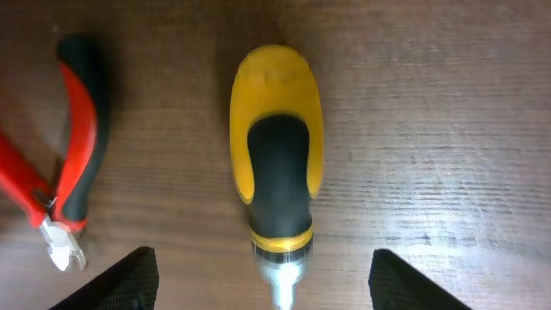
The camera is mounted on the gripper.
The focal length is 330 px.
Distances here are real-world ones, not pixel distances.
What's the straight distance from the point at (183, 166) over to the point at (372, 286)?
about 83 mm

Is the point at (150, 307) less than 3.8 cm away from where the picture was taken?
no

